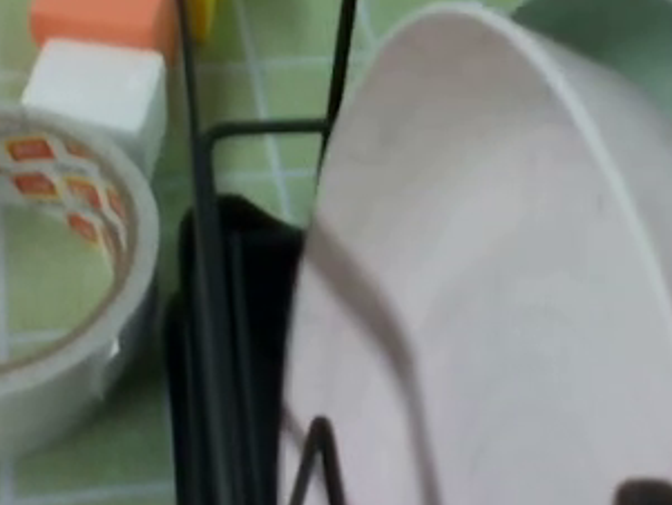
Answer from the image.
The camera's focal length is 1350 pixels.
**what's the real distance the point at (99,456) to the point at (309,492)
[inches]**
3.1 in.

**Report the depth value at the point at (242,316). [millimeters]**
317 mm.

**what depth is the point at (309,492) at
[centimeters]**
27.0 cm.

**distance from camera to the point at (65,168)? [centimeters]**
35.4 cm.

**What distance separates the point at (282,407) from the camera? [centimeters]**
28.8 cm.

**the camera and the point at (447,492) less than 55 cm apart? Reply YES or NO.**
YES.

